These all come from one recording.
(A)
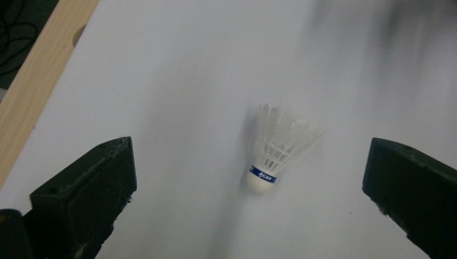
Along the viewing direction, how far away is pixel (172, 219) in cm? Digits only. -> 24.5
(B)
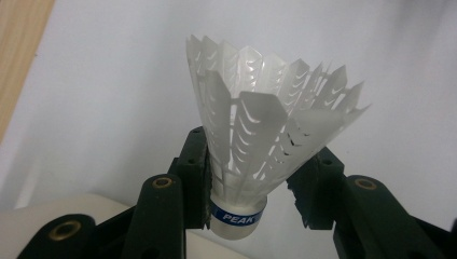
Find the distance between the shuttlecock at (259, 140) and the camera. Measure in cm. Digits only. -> 6.5
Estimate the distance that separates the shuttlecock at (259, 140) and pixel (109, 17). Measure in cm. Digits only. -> 30.1
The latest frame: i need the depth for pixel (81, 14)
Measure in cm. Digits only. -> 28.7
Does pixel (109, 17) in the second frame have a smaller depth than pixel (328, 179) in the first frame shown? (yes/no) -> no
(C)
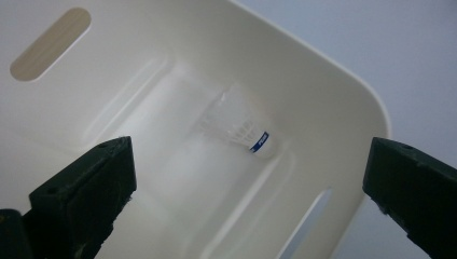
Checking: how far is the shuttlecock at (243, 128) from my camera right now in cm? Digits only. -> 26.5
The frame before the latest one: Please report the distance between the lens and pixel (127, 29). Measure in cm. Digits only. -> 28.0
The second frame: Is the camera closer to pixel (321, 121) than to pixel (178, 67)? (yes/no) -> yes
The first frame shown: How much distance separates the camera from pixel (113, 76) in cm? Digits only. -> 30.8
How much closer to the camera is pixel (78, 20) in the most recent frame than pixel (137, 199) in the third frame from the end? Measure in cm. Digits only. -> 4.7
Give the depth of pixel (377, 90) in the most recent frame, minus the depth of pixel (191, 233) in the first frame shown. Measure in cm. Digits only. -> 3.9
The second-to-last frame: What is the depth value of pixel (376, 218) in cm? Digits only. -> 5.5
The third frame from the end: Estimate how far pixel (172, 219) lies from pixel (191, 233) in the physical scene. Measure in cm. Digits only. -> 2.5
